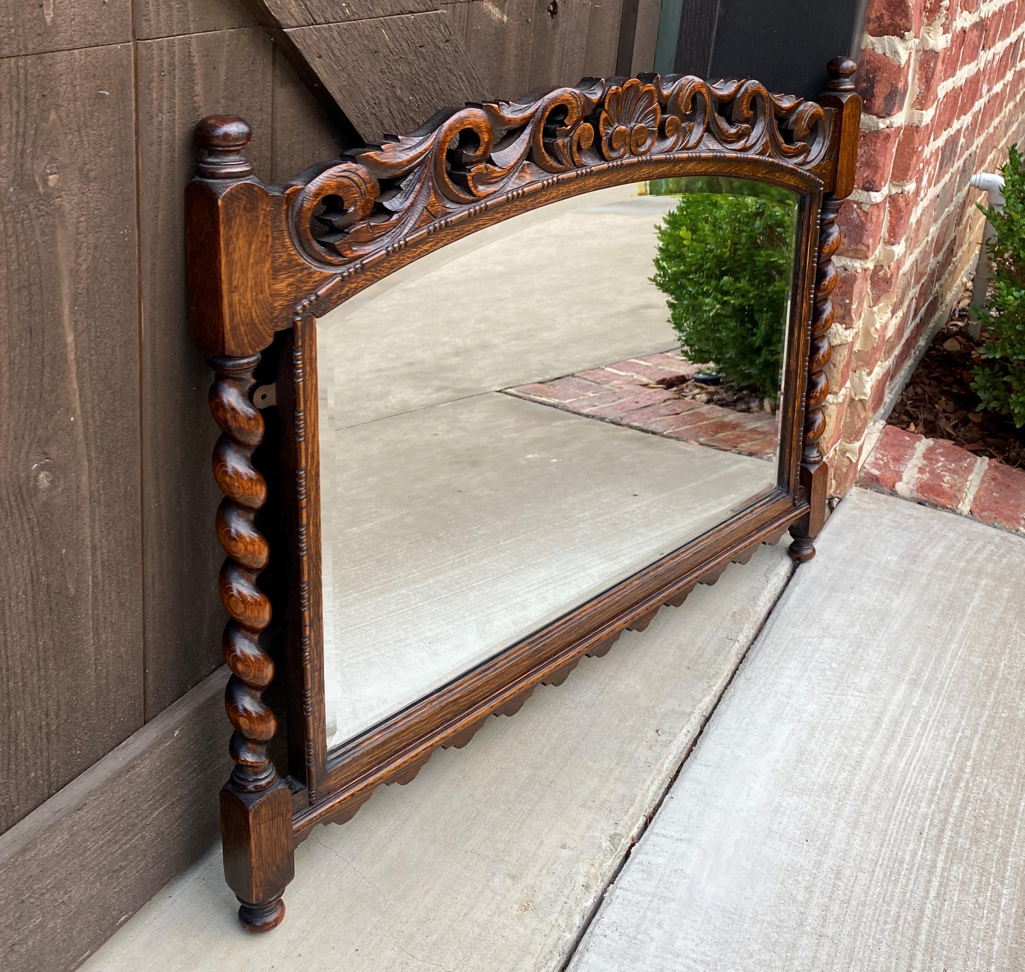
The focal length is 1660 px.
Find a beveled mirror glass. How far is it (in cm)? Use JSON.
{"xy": [542, 423], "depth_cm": 187.1}
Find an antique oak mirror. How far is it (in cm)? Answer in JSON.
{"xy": [494, 409], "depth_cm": 178.4}
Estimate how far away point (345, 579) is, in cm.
161.4
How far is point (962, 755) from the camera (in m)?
1.866
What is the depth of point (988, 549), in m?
2.322
